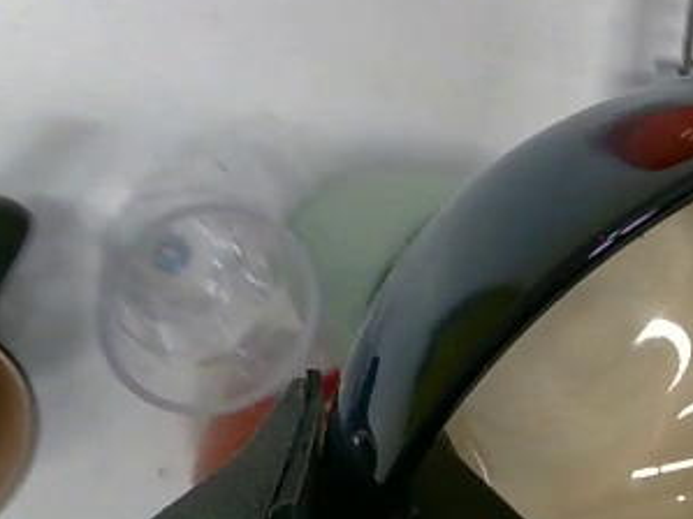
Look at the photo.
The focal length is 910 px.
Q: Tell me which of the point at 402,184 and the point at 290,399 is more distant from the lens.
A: point at 402,184
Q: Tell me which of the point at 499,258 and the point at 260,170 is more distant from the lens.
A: point at 260,170
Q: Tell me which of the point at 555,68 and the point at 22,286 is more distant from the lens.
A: point at 555,68
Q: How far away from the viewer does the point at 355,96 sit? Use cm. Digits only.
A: 33.7
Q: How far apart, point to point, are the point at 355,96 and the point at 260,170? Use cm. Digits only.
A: 4.5
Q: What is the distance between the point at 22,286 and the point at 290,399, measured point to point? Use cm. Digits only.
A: 20.7
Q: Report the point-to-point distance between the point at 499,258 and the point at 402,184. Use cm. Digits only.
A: 25.7
